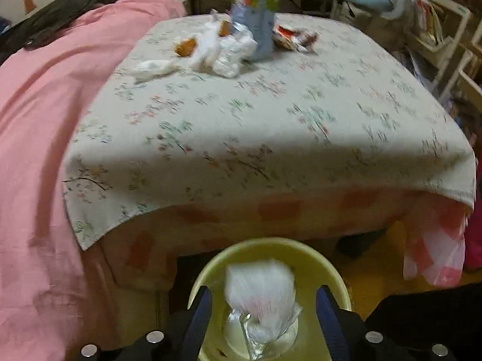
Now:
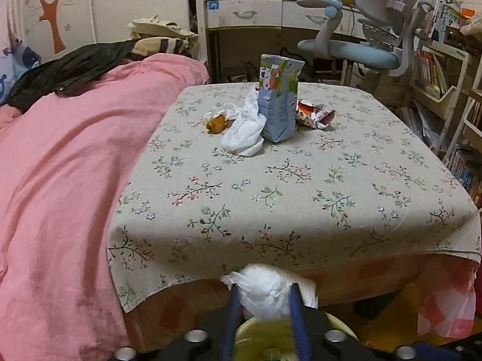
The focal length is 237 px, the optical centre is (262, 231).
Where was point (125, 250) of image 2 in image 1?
[81, 181]
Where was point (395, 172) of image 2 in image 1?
[382, 97]
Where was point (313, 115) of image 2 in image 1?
[293, 38]
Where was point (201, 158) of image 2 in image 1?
[166, 78]
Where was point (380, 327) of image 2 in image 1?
[363, 268]
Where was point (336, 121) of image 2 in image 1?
[319, 47]
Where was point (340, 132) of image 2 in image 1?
[323, 56]
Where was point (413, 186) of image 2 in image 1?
[404, 113]
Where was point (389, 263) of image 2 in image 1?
[375, 194]
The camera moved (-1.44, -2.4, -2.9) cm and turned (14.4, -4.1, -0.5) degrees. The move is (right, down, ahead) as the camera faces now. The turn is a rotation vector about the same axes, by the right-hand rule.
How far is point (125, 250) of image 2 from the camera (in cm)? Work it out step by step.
In image 1: (81, 181)
Lens distortion: too large to triangulate
Depth ≈ 22.8 cm
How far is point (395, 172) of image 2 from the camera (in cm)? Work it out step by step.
In image 1: (382, 97)
Lens distortion: too large to triangulate
Depth ≈ 28.9 cm
